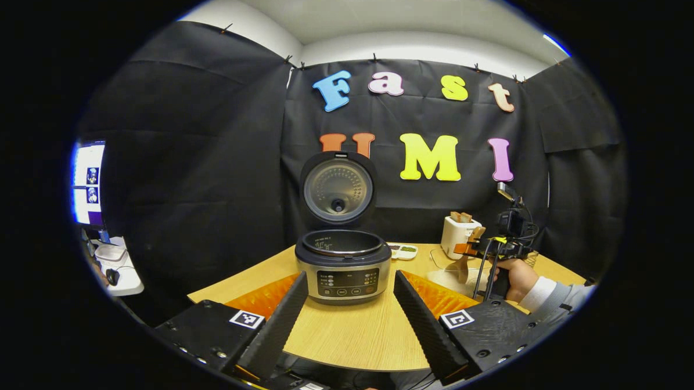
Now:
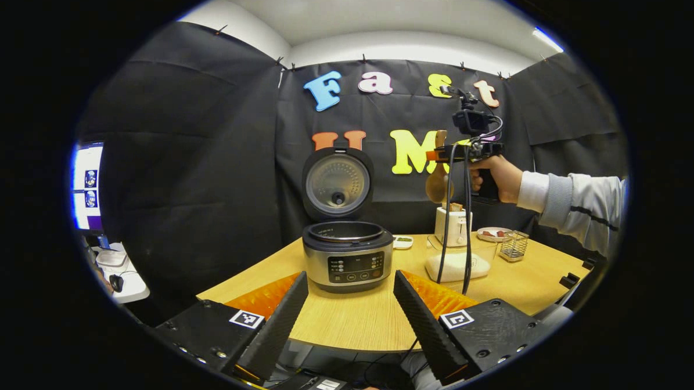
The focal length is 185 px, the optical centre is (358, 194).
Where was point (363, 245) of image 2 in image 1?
[357, 260]
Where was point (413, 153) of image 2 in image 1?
[423, 158]
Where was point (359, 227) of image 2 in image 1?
[357, 237]
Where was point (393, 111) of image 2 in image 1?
[404, 113]
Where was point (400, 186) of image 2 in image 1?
[408, 192]
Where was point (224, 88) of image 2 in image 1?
[230, 86]
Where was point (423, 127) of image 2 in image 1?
[434, 131]
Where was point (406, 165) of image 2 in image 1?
[415, 170]
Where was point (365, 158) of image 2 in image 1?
[367, 164]
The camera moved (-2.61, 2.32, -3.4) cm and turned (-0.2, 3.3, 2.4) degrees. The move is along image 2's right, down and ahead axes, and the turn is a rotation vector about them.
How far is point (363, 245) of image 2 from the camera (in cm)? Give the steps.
In image 1: (357, 260)
Lens distortion: too large to triangulate
Depth by eye: about 37.1 cm
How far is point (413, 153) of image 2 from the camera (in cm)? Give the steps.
In image 1: (423, 158)
Lens distortion: too large to triangulate
Depth by eye: about 100.8 cm
